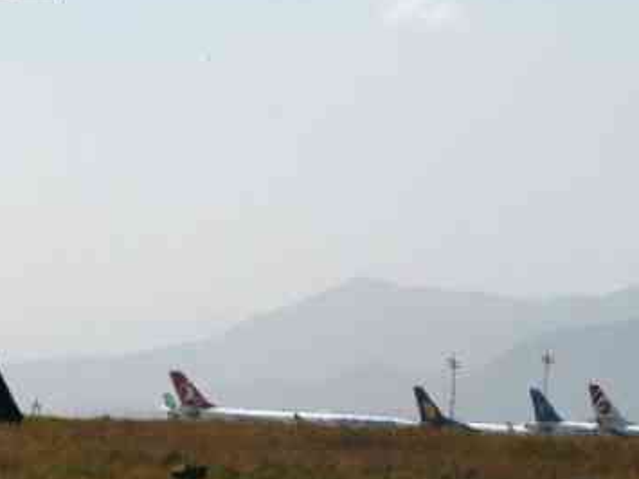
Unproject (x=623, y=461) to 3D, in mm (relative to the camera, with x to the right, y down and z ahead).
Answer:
(9708, 7127, 66767)

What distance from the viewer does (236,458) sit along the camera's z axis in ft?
200

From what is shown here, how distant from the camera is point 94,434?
72.2 m

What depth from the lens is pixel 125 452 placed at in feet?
201

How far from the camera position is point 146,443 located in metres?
67.1

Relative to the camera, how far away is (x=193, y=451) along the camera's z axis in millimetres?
63768

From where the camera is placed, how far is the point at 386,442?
71.3 metres

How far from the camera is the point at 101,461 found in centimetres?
5603

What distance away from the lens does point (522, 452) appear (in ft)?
227

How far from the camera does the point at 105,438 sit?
69708 mm
